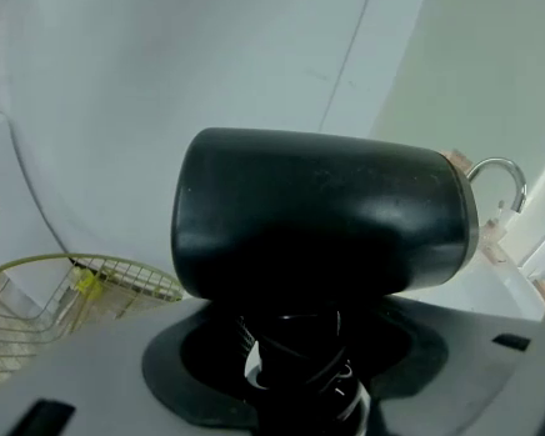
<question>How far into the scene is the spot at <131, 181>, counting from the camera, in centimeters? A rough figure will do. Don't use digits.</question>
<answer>Forty-three centimetres.</answer>
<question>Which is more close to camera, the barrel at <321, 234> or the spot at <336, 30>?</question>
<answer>The barrel at <321, 234>.</answer>
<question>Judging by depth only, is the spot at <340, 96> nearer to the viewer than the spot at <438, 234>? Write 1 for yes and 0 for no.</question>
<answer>0</answer>
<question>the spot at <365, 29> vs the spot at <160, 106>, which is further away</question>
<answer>The spot at <160, 106>.</answer>
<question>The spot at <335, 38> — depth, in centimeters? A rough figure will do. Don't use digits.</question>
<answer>Twenty-two centimetres.</answer>
